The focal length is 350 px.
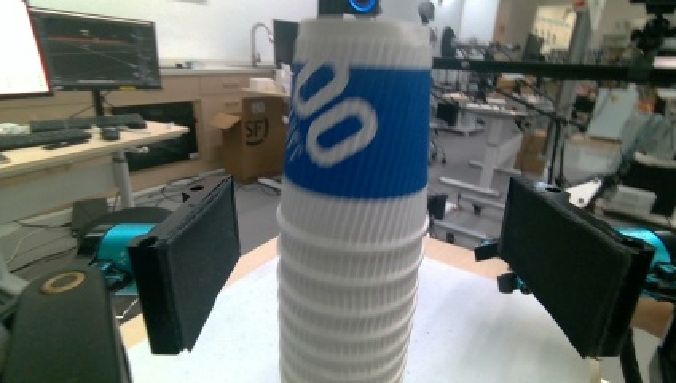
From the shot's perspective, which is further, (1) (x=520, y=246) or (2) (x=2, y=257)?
(2) (x=2, y=257)

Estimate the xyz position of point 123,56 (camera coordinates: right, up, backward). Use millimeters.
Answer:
(-1029, 645, -1645)

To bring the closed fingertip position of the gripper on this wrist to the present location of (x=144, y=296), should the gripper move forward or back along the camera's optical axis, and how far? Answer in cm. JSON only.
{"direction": "back", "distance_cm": 4.7}

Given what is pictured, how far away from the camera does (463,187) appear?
9.348ft

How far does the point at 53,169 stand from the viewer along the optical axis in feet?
5.284

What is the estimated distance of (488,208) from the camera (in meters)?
2.565

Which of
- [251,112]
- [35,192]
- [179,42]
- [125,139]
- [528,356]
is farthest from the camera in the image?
[179,42]

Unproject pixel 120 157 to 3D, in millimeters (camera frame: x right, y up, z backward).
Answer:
(-1130, 177, -1784)

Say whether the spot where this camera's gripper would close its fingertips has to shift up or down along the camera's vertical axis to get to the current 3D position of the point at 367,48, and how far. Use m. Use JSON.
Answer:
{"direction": "up", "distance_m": 0.061}

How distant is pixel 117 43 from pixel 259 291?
1.633 meters

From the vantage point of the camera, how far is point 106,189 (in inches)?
71.37

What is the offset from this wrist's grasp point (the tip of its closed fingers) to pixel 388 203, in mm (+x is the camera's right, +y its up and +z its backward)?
(11, 2, -30)

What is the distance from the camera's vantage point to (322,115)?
0.138 metres

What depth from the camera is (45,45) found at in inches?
56.01

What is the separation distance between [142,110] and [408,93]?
2.705m

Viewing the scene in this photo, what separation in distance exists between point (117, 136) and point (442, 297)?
4.585ft

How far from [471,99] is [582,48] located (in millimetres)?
633

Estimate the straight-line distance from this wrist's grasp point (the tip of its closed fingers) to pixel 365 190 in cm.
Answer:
2.7

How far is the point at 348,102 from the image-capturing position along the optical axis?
134 millimetres

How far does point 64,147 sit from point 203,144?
63.45 inches

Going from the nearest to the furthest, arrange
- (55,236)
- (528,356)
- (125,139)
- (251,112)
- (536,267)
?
(536,267), (528,356), (125,139), (55,236), (251,112)

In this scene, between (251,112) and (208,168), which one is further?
(208,168)

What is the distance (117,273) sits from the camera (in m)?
0.073

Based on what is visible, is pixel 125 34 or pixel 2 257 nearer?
pixel 2 257

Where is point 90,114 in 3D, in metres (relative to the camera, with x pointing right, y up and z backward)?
(-1.524, 0.474, -2.107)

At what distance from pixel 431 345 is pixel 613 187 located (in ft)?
9.335

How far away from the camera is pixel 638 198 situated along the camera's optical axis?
7.546 feet
